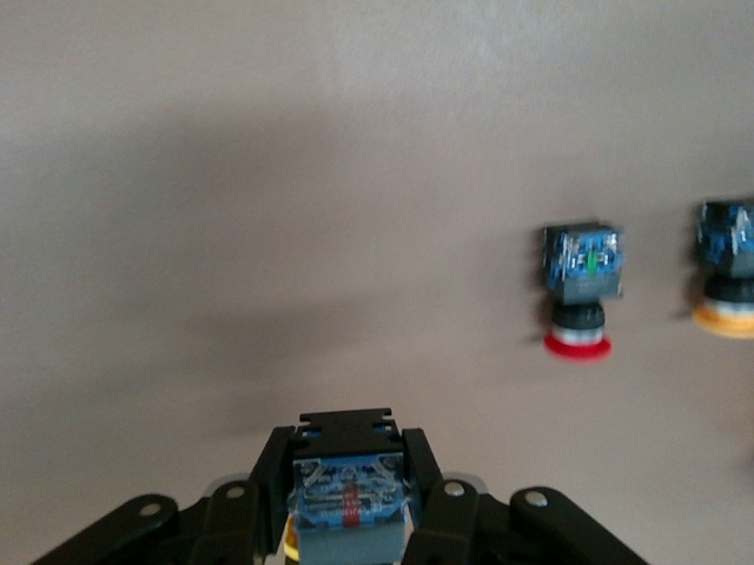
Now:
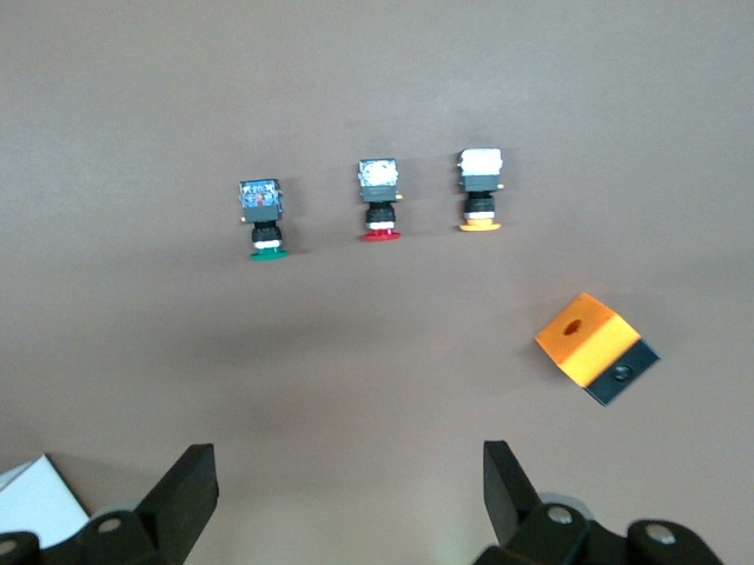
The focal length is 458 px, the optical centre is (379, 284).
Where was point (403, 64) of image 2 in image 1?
[636, 56]
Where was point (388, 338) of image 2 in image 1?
[549, 470]
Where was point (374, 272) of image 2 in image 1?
[541, 389]
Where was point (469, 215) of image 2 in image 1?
[718, 312]
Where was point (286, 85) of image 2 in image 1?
[421, 101]
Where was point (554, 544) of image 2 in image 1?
on the gripper
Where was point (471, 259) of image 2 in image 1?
[688, 360]
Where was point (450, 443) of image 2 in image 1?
out of view
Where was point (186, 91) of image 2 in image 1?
[228, 118]
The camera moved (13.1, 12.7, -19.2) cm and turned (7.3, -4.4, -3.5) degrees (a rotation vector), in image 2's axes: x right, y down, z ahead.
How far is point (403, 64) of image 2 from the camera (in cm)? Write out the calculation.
Match in image 1: (636, 56)
Lens distortion: small
Corrected for the turn = (636, 56) rotated by (-7.3, 4.4, 3.5) degrees = (681, 133)
Shift in x = 681 - 403 = 278 px
Pixels from centre = 681 - 379 = 302 px
Depth = (focal length * move right - pixels from centre * move ahead) / shift = (458 * 13.1 - 302 * (-19.2)) / 278 = (5999.8 - (-5798.4)) / 278 = 11798.2 / 278 = 42.4 cm
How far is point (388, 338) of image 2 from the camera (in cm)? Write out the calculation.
Match in image 1: (549, 470)
Lens distortion: small
Corrected for the turn = (549, 470) rotated by (-7.3, 4.4, 3.5) degrees = (588, 562)
Shift in y = 562 - 338 = 224 px
Pixels from centre = 562 - 284 = 278 px
Depth = (focal length * move down - pixels from centre * move ahead) / shift = (458 * 12.7 - 278 * (-19.2)) / 224 = (5816.6 - (-5337.6)) / 224 = 11154.2 / 224 = 49.8 cm
